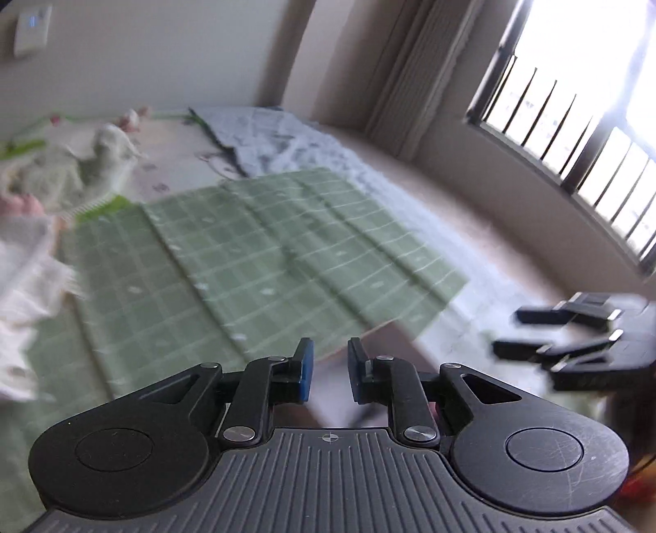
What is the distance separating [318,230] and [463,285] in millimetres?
351

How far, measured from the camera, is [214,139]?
0.805 meters

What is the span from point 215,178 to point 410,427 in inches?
27.34

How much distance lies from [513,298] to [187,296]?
0.748 meters

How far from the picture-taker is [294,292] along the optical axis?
48.9cm

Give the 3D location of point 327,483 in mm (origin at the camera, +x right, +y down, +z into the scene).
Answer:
(-1, 39, 47)

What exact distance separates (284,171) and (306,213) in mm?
191

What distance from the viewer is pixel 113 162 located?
507mm

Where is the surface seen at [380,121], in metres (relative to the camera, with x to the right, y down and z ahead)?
(0.296, -0.886, 1.641)

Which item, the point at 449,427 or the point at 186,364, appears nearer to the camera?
the point at 449,427

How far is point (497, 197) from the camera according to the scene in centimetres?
141.2

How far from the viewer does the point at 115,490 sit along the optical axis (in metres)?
0.035

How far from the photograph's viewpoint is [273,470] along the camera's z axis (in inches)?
1.95

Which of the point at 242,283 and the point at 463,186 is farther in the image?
the point at 463,186

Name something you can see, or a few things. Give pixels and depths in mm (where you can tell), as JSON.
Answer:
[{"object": "barred window", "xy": [574, 123]}, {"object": "green checked cloth", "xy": [263, 254], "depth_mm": 523}]

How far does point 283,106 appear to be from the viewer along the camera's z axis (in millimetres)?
1272

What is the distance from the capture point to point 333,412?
1.147 feet

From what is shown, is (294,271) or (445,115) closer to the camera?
(294,271)
